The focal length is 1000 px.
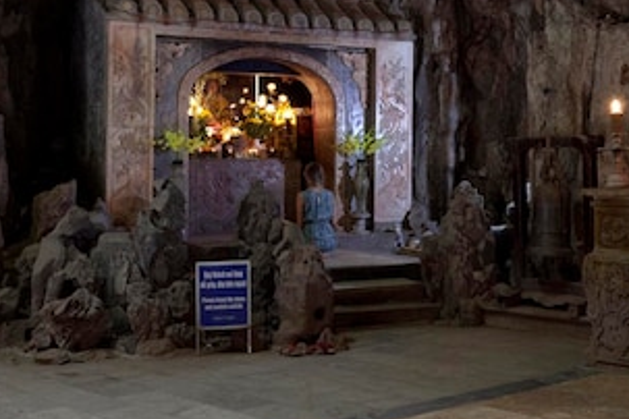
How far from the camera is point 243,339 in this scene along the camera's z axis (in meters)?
10.0

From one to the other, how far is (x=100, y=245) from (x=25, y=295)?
101 cm

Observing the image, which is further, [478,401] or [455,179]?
[455,179]

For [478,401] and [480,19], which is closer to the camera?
[478,401]

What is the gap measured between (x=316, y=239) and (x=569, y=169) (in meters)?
3.67

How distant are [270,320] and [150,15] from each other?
7039 millimetres

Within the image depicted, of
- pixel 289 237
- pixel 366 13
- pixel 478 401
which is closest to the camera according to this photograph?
pixel 478 401

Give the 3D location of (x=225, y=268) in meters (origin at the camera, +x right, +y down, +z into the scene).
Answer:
(-0.85, 0.57, 9.80)

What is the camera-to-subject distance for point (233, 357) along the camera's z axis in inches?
379

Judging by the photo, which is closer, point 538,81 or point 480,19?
point 538,81

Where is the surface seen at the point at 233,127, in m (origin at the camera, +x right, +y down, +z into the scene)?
(-1.50, -1.54, 18.92)

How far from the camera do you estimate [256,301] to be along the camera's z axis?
10474mm

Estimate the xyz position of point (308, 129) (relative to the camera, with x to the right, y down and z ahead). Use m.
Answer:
(-0.11, -1.59, 19.98)

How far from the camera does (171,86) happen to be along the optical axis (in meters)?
16.2

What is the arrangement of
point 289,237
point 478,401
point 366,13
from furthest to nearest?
point 366,13
point 289,237
point 478,401

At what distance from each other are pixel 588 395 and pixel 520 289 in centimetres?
490

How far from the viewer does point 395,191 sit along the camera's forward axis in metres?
18.0

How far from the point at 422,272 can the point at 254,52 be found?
19.7 feet

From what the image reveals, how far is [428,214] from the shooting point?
18611mm

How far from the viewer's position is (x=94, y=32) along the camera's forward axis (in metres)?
16.4

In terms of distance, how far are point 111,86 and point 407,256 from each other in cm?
536

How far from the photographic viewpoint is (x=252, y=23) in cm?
1641

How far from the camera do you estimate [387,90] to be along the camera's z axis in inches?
699
